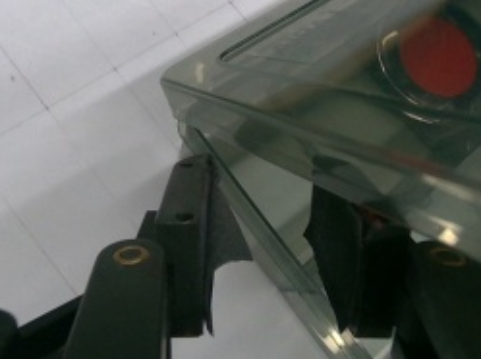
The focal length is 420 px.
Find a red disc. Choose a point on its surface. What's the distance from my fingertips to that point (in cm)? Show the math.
Where the fingertips would meet: at (258, 198), depth ≈ 11.4 cm
Red disc: at (437, 49), depth ≈ 18.6 cm
Forward = object depth - fingertip depth = 18.6 - 11.4 = 7.2 cm
Right of the fingertips ≈ 8.6 cm
Down from the fingertips ≈ -6.2 cm
Straight-line distance = √(forward² + right² + down²) = √(7.2² + 8.6² + (-6.2)²) = 12.8 cm
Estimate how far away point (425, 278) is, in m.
0.06
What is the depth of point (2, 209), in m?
0.14
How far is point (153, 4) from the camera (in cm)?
17.7
